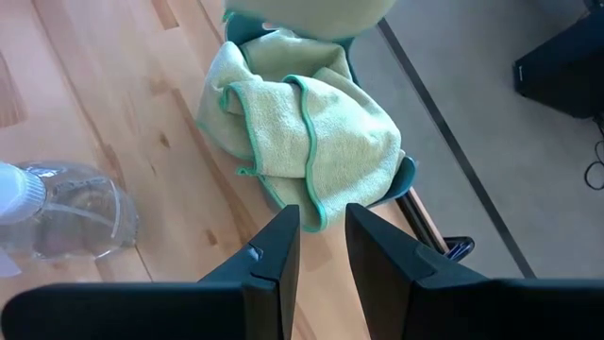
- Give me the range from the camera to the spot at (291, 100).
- The camera is 296 mm from the spot at (291, 100).
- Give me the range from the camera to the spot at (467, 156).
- The camera is 1732 mm from the spot at (467, 156).
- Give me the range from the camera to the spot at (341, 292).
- The camera is 431 mm from the spot at (341, 292).
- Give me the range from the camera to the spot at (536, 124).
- The camera is 2000 mm from the spot at (536, 124).
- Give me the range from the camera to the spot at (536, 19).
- The camera is 2324 mm from the spot at (536, 19).
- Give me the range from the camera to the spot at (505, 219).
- The camera is 1694 mm from the spot at (505, 219).
